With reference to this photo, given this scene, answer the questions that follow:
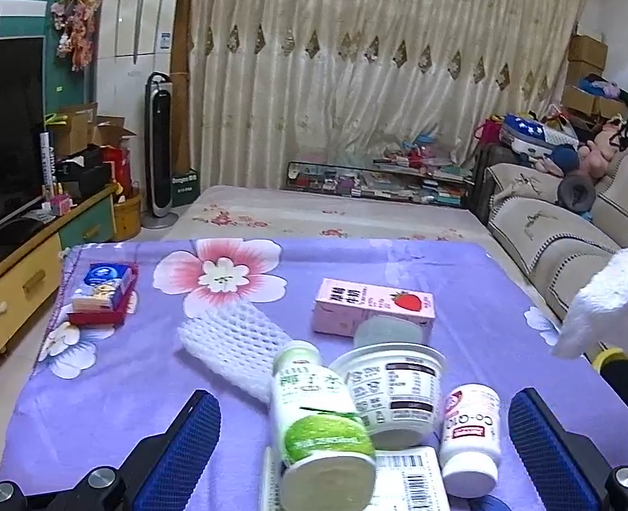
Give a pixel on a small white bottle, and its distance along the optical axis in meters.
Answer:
[470,437], 0.236 meters

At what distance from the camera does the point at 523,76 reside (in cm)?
248.5

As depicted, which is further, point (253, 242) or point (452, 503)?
point (253, 242)

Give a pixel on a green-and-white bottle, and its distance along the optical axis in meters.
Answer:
[322, 434], 0.181 meters

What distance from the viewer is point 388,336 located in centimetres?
27.7

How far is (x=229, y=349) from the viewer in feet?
1.14

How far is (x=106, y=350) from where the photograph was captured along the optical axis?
351 millimetres

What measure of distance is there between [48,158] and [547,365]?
2.12m

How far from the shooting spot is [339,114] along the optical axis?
9.374 feet

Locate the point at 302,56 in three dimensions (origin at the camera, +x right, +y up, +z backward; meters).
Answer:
(-0.114, 1.455, -2.618)

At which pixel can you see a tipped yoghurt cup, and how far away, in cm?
[396,389], 24.2 cm

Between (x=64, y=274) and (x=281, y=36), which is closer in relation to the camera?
(x=64, y=274)

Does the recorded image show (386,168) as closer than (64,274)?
No

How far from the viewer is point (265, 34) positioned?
251.3cm

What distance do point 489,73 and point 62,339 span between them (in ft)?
9.99

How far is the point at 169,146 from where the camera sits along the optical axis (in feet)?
7.73

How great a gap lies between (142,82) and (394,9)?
5.905 ft

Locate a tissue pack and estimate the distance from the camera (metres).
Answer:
(105, 290), 0.394 metres

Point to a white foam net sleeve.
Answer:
(230,345)

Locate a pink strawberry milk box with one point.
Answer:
(373, 310)

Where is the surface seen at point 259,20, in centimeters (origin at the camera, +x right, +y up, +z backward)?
(-43.5, 169.8, -246.5)

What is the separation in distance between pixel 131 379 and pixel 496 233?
2155 millimetres

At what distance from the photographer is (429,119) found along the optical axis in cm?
278.4
